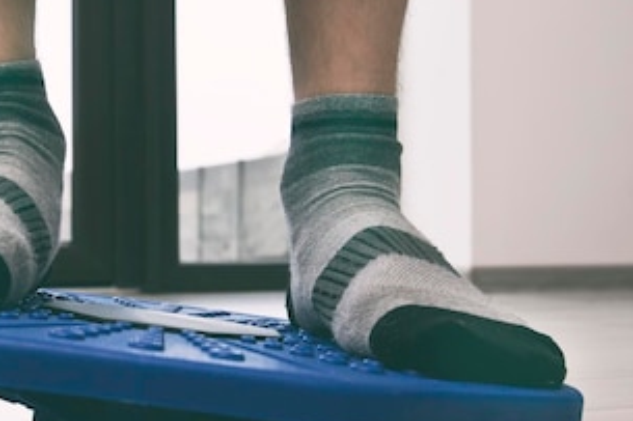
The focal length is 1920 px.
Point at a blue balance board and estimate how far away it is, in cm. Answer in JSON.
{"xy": [154, 372], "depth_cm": 90.0}
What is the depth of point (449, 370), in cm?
96.8
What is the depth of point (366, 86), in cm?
113.7
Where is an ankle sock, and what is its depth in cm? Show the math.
Pixel: (387, 260)
Endpoints: (293, 108), (488, 382)
Size in the image = sqrt((488 - 293)^2 + (382 - 108)^2) = 336 px
Actual size ≈ 18.6 cm
Depth = focal length * actual size / size in the image = 1920 * 18.6 / 336 = 106.3 cm
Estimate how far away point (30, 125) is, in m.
1.135
